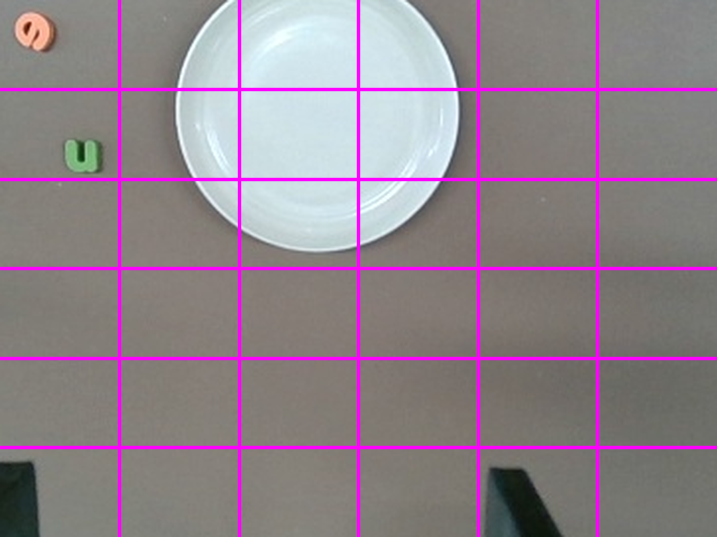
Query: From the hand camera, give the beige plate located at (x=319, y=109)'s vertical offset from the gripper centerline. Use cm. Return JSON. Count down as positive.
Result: {"down_cm": -8}
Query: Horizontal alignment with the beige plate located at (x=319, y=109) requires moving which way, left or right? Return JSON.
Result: {"answer": "right"}
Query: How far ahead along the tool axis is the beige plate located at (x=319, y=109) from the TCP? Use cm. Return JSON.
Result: {"answer_cm": 40}
